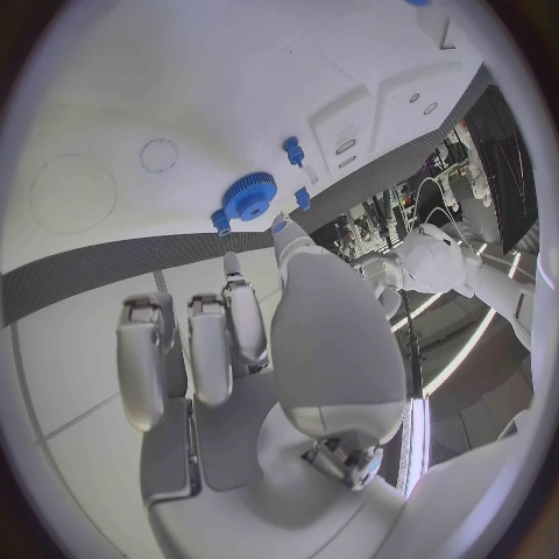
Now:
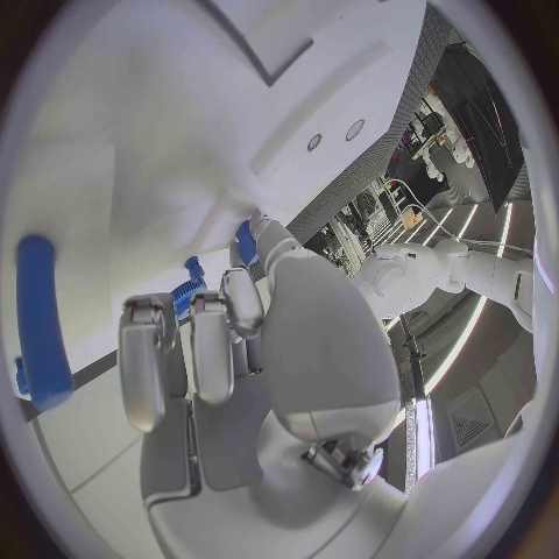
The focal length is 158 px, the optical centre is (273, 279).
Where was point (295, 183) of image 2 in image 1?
[384, 126]
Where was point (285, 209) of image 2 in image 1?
[363, 150]
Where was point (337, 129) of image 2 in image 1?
[424, 100]
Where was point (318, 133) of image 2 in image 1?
[417, 94]
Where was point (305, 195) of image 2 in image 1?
[377, 147]
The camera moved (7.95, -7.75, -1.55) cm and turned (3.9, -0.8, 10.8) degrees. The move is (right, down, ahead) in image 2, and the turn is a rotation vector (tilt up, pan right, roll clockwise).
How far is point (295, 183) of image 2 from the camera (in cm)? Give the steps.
In image 1: (384, 126)
Lens distortion: too large to triangulate
Depth by eye ≈ 14.5 cm
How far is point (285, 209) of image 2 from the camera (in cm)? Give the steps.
In image 1: (363, 150)
Lens distortion: too large to triangulate
Depth by eye ≈ 18.8 cm
